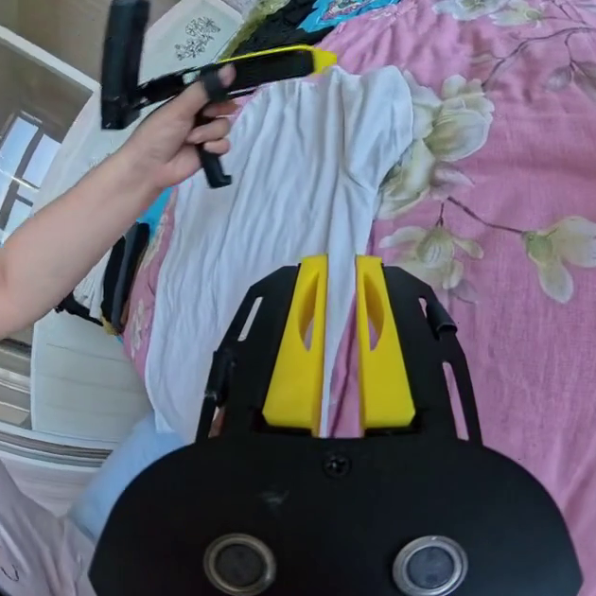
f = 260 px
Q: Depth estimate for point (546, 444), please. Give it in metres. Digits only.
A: 0.111
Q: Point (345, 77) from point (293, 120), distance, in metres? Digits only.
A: 0.145
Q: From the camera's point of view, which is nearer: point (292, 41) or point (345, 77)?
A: point (345, 77)
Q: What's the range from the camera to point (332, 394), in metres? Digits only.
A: 0.242
